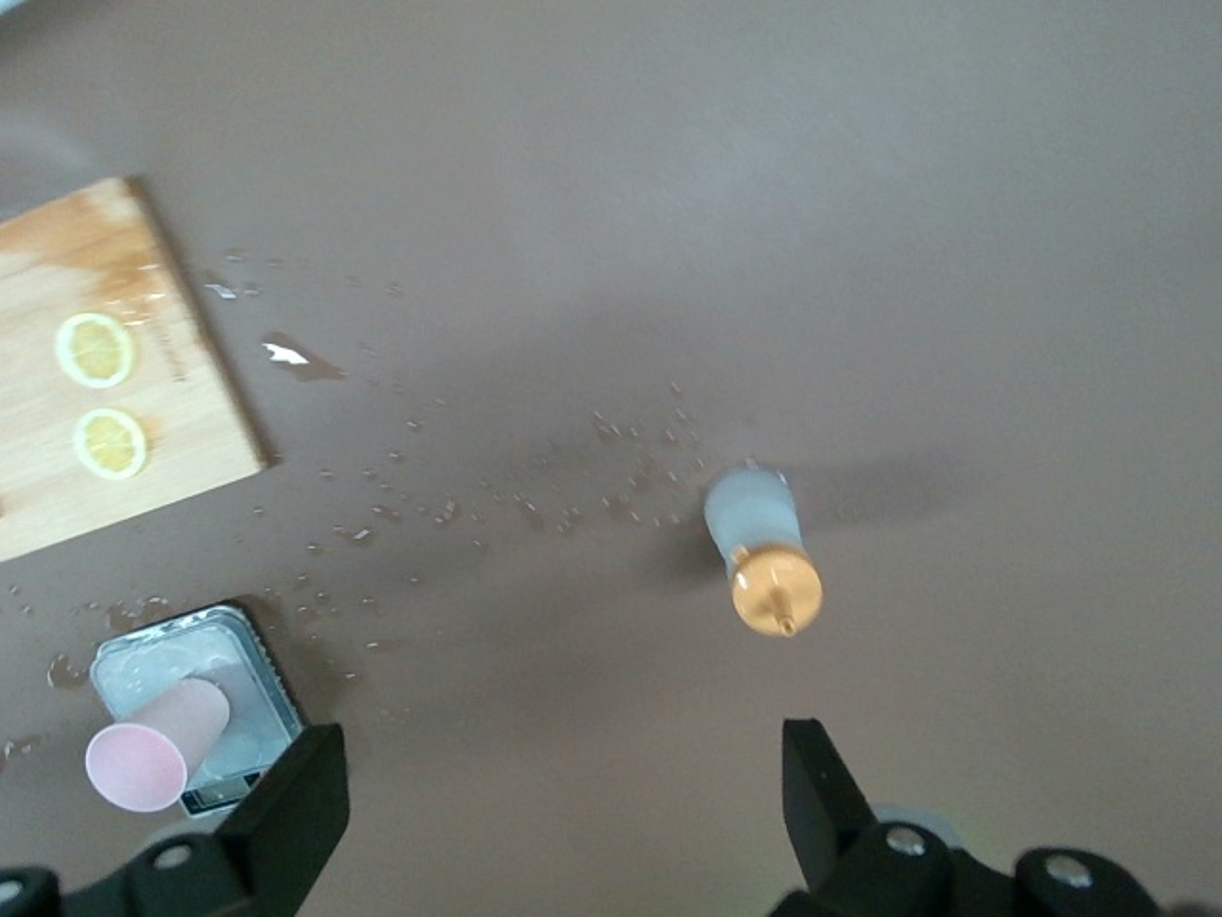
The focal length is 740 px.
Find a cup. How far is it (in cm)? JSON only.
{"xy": [142, 759], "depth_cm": 53.7}
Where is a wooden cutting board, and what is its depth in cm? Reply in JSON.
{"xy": [86, 253], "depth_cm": 55.2}
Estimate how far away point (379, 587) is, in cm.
63.4
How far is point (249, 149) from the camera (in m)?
0.541
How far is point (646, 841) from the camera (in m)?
0.693
